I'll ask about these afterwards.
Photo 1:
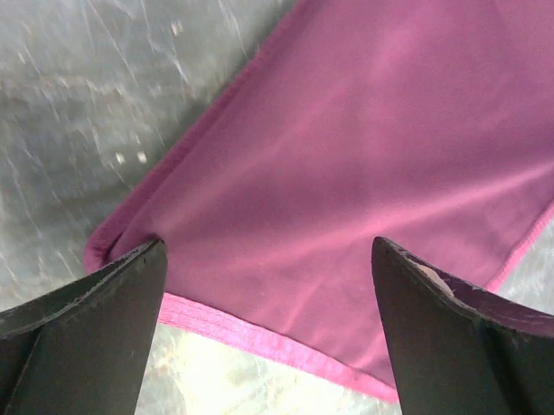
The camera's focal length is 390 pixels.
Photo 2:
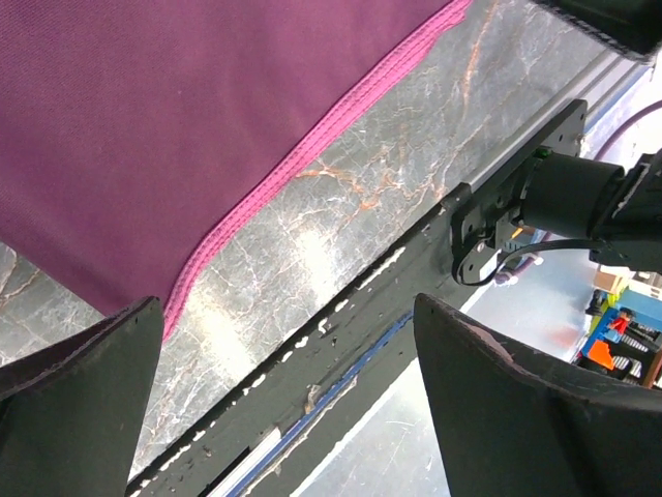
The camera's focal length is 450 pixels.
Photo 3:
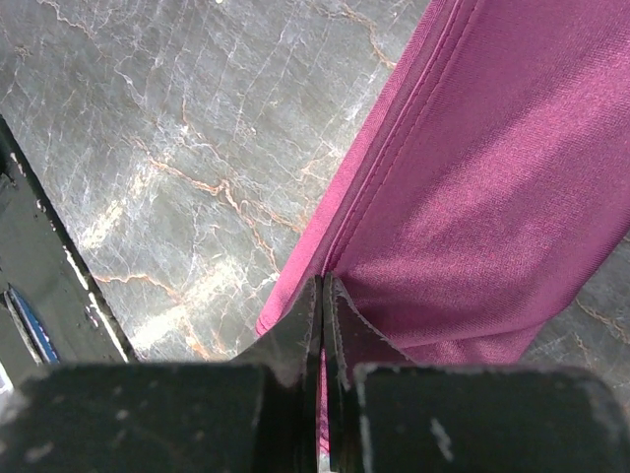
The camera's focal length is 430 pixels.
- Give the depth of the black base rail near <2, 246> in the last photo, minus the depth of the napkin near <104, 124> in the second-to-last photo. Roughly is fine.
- 128 millimeters
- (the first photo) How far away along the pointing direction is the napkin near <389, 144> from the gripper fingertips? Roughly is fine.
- 56 millimeters
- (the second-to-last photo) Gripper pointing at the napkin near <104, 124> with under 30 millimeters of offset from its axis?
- no
